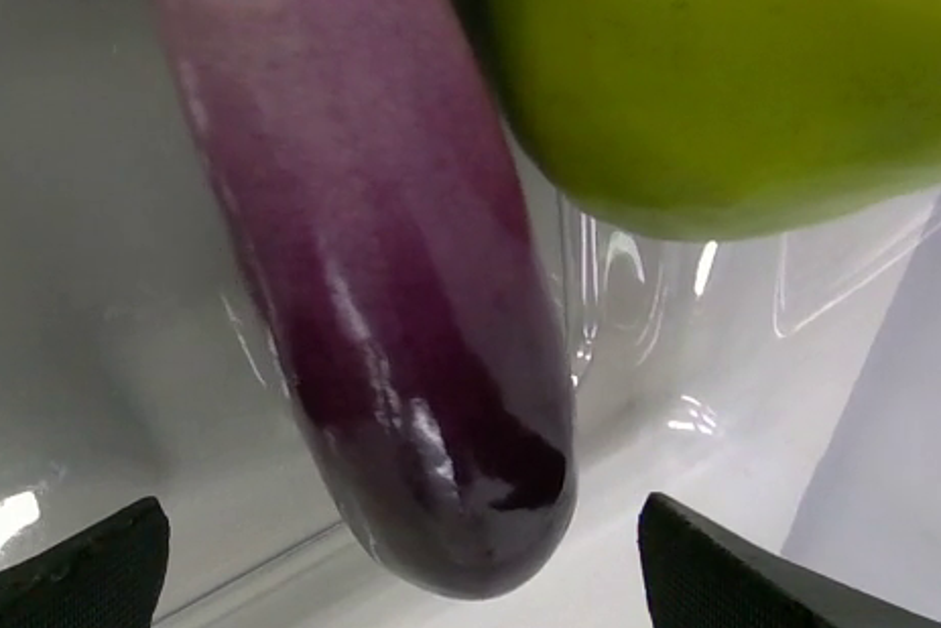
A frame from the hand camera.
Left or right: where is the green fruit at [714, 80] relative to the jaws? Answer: Right.
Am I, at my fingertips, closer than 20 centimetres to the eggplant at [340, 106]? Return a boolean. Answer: True
